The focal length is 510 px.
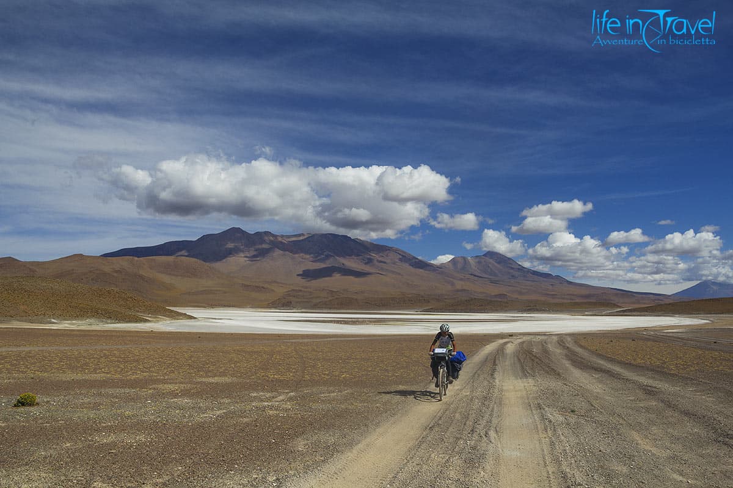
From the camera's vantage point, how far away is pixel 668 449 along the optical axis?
9.56 metres

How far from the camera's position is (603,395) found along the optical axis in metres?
15.9

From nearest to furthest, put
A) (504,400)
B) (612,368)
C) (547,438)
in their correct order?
1. (547,438)
2. (504,400)
3. (612,368)

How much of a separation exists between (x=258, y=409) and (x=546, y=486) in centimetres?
811

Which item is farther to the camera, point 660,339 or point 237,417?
point 660,339

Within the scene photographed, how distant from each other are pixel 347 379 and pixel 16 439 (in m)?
11.5

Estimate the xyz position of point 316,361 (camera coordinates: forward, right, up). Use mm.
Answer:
(26797, -2604, -6151)

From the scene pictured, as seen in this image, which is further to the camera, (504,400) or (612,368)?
(612,368)

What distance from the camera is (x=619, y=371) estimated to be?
22.2 metres

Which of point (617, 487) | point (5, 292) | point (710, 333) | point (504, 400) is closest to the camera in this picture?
point (617, 487)

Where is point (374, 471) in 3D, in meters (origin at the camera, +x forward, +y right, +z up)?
(8.09, 0.12, -3.60)

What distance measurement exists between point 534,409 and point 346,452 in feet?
20.8

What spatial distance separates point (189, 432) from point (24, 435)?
3.19 m

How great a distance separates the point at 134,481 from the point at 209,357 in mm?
21235

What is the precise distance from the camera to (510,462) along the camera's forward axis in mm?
8633

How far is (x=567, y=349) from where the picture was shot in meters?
36.1

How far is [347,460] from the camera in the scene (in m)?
8.71

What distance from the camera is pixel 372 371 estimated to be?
73.3 feet

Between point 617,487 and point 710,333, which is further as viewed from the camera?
point 710,333

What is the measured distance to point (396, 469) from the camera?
323 inches

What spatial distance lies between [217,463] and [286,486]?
1.75 metres

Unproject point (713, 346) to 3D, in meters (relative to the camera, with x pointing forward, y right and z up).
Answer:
(36.75, 24.87, -7.38)

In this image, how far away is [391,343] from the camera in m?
41.8
